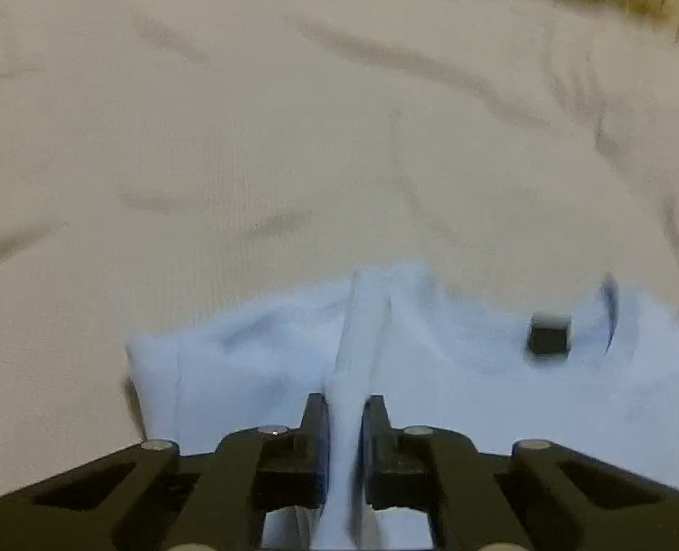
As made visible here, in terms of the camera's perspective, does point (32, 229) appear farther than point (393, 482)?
Yes

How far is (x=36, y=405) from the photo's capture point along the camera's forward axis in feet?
0.699

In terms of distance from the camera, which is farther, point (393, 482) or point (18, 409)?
point (18, 409)

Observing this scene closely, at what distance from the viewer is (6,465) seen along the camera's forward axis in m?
0.188

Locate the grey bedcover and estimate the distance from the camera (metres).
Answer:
(214, 143), 0.409 metres

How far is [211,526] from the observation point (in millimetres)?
69

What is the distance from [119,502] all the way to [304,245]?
0.282m

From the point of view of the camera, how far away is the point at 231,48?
21.52 inches

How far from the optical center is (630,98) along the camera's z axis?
27.06 inches

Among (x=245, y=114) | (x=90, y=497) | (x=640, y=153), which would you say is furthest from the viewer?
(x=640, y=153)

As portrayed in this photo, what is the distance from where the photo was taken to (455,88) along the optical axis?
62.3 centimetres

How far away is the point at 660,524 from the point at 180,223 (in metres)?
0.316

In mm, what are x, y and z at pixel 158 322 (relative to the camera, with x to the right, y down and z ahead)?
(-95, 24, 267)

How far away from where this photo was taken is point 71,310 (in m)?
0.258

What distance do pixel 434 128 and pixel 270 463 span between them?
0.480 metres

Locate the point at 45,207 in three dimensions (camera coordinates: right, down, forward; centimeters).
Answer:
(-19.2, -4.6, 31.0)

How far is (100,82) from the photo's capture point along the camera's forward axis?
0.436 meters

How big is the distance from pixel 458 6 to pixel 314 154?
0.737 m

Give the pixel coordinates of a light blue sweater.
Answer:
(501, 392)
